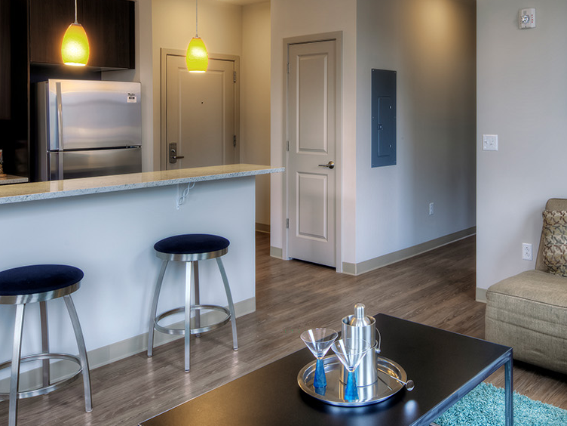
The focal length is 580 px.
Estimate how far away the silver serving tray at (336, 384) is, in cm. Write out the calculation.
Endpoints: (297, 380), (407, 381)
Physical size: about 35.5 cm
Size in pixels = sqrt((407 - 297)^2 + (381 - 380)^2) = 110 px
Distance from the camera = focal length * physical size / size in pixels = 580 * 35.5 / 110 = 187.2 cm
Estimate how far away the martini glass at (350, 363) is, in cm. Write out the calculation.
Endpoints: (342, 339), (356, 400)
Physical size: about 19.9 cm
Size in pixels = sqrt((356 - 342)^2 + (400 - 339)^2) = 63 px
Distance from the camera = focal length * physical size / size in pixels = 580 * 19.9 / 63 = 183.2 cm
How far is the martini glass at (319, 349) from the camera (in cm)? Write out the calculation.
Endpoints: (333, 330), (317, 392)
Physical size: about 20.6 cm
Size in pixels = sqrt((333 - 317)^2 + (392 - 330)^2) = 64 px
Distance from the camera = focal length * physical size / size in pixels = 580 * 20.6 / 64 = 186.7 cm
